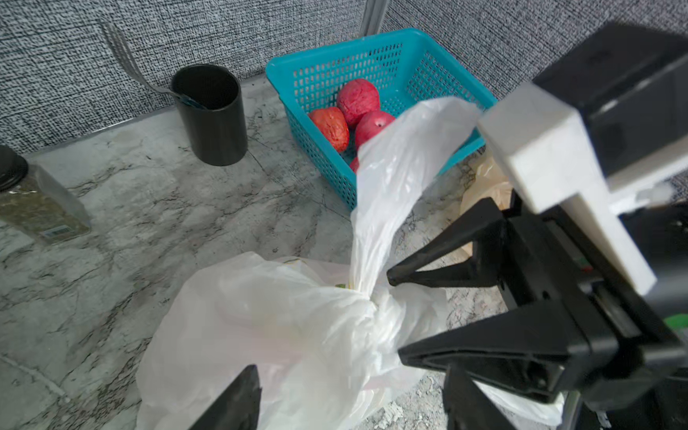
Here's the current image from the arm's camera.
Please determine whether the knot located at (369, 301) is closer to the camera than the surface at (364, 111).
Yes.
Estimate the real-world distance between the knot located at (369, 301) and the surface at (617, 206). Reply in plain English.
They're about 107 millimetres apart.
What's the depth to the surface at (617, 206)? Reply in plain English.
Roughly 88 millimetres.
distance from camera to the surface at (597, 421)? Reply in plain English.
I'd estimate 340 millimetres.
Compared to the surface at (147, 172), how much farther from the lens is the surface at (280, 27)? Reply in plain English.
Looks like 149 millimetres.
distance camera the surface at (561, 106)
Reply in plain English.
The camera is 74 millimetres from the surface at (561, 106).
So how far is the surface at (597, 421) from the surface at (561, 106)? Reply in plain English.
I get 489 millimetres.
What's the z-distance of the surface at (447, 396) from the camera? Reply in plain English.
The depth is 84 millimetres.
